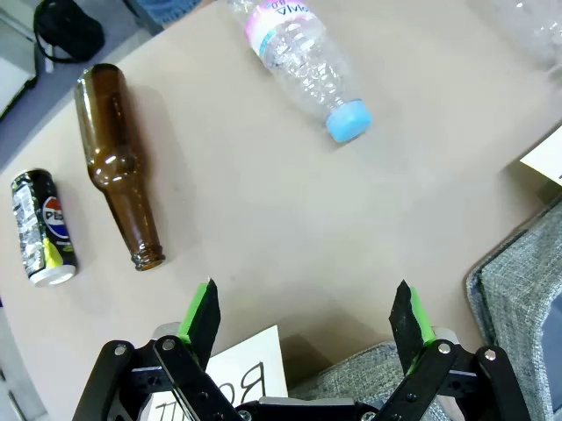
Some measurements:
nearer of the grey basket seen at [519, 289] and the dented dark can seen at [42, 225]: The grey basket
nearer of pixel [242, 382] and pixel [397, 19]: Pixel [242, 382]
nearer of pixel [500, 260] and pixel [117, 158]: Pixel [500, 260]
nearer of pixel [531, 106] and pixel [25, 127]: Pixel [531, 106]
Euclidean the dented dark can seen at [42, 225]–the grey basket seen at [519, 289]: 38.7 cm
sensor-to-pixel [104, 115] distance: 23.6 cm
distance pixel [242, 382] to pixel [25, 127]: 219.7 cm
